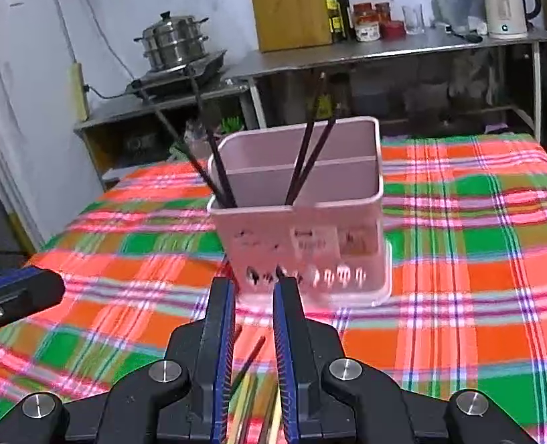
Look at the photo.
How far away from the viewer does the spot at (99, 276) sit?
1.6 ft
Estimate the distance between the camera and the spot at (310, 43).
5.2 ft
is the spot at (313, 37) behind the spot at (138, 69) depth-wise
True or false?
false
How far back is the spot at (247, 115) relative to the spot at (272, 253), as seen by the camera?
3.4 ft
Estimate, in the real 3D scene, the distance from the spot at (138, 69) to the spot at (310, 43).
2.8 ft
Distance from the spot at (247, 115) to the spot at (99, 276)?
3.4 ft
